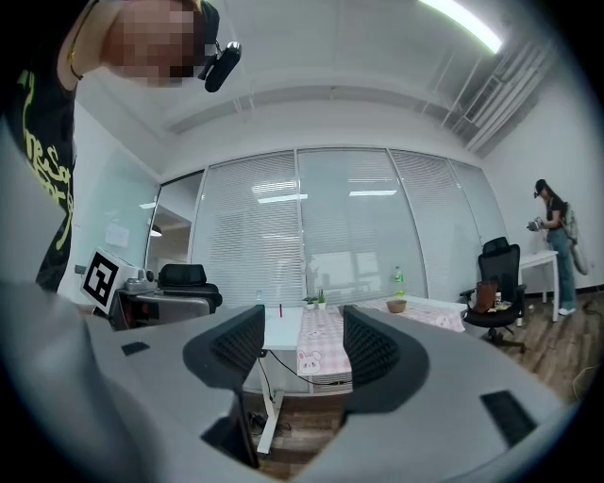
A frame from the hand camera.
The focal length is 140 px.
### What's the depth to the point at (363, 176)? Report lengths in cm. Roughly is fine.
134 centimetres

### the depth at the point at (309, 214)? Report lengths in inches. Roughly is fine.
49 inches

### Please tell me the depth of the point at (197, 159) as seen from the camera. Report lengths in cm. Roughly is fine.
151 centimetres

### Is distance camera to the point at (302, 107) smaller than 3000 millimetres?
yes

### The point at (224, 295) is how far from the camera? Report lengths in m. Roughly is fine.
1.09 metres

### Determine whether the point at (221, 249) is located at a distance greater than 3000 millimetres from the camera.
no

